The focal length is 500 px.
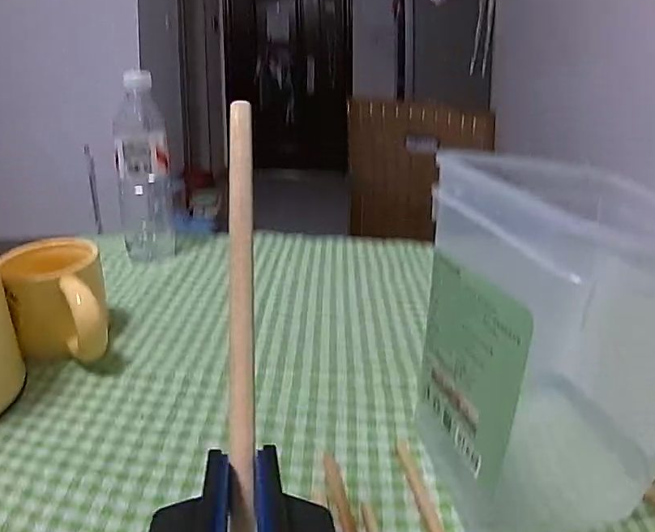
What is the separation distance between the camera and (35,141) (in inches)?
97.42

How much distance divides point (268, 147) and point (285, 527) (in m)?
4.856

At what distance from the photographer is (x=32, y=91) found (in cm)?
236.8

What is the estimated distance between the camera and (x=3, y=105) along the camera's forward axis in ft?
7.797

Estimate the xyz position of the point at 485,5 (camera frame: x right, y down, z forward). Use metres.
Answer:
(1.042, -1.638, 2.710)

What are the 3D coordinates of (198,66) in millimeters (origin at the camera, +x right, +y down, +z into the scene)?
(-974, -1644, 3732)

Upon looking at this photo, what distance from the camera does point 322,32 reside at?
438.3 centimetres

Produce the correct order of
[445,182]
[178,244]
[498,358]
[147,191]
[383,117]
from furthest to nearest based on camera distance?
[383,117] → [178,244] → [147,191] → [445,182] → [498,358]

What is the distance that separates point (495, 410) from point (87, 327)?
0.920ft

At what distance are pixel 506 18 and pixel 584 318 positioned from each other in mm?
2980

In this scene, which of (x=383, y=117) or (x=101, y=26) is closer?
(x=383, y=117)

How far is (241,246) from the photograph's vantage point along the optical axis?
0.134 meters

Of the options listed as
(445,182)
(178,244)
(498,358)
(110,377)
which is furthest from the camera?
(178,244)

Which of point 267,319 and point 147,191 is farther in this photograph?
point 147,191

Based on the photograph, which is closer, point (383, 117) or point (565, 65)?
point (383, 117)

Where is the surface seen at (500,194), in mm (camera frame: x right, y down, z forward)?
(73, -32, 201)

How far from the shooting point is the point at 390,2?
14.016 feet

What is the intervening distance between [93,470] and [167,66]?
3.106 meters

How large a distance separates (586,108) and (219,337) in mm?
1953

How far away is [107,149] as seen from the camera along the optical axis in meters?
2.534

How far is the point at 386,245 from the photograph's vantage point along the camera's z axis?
66.1 centimetres

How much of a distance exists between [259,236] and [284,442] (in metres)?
0.399

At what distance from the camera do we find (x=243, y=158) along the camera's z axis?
0.463 feet
